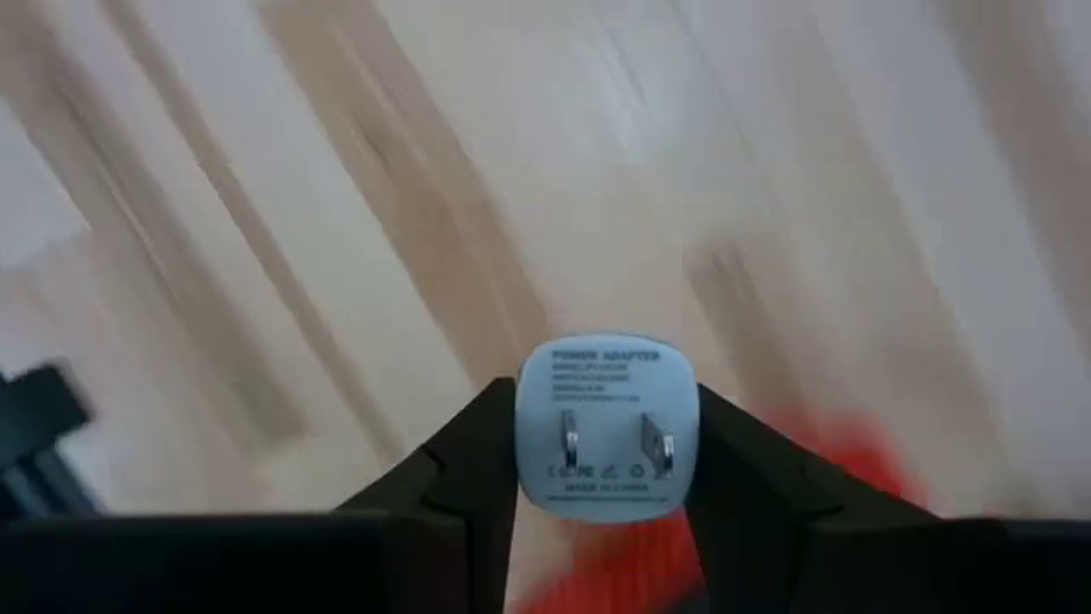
Question: Give me the width of the adapter, please.
Answer: 0.029m

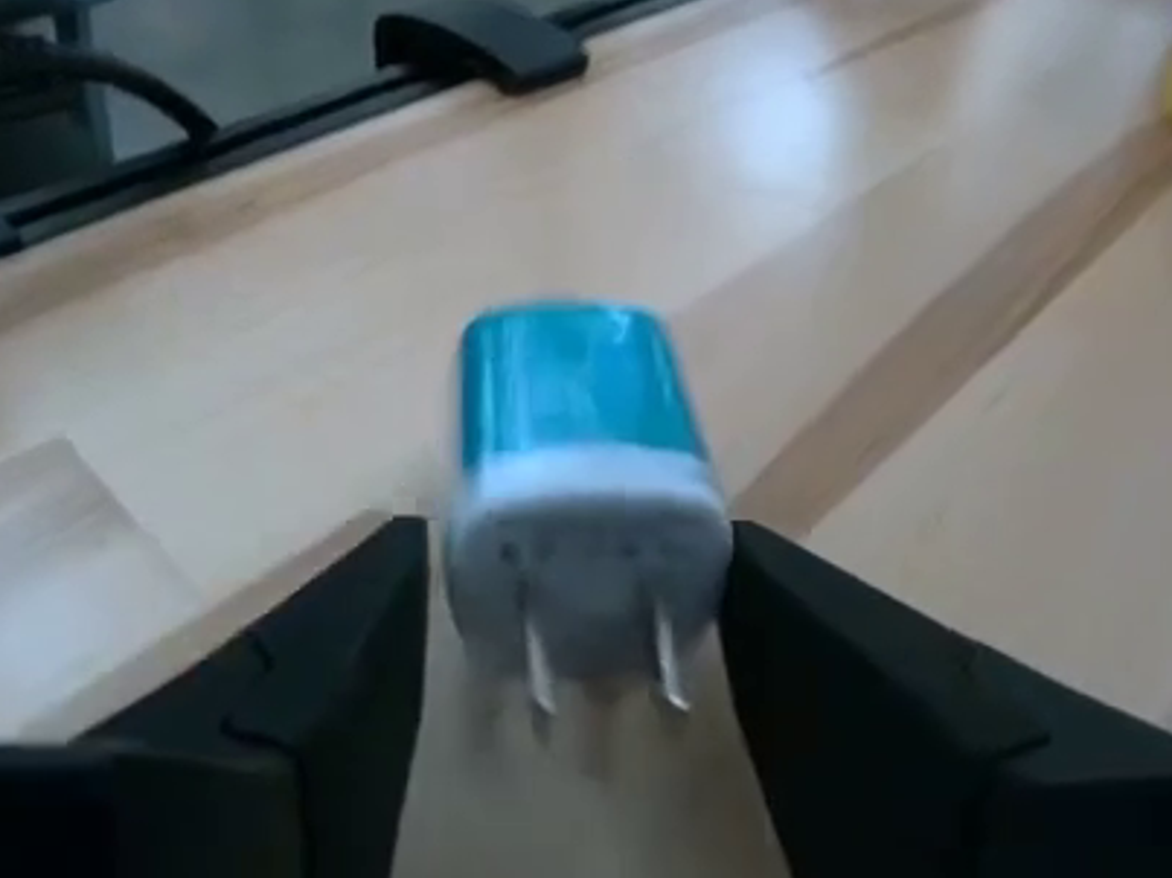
Question: Give me the width of the small blue-and-white plug-in charger, please.
Answer: 0.028m

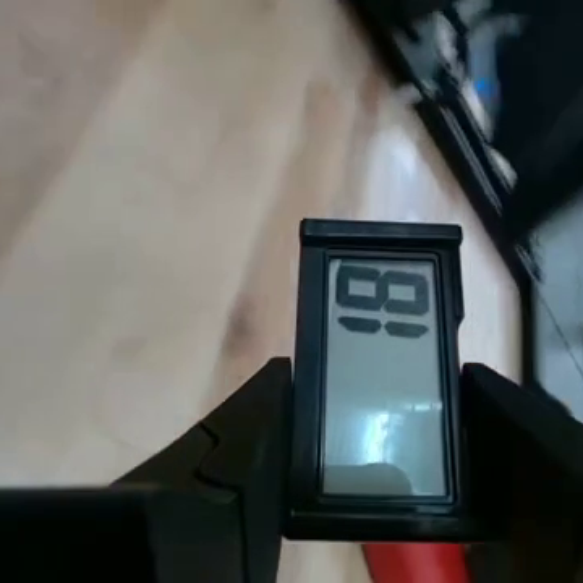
Question: Give me the width of the grey display, please.
Answer: 0.021m

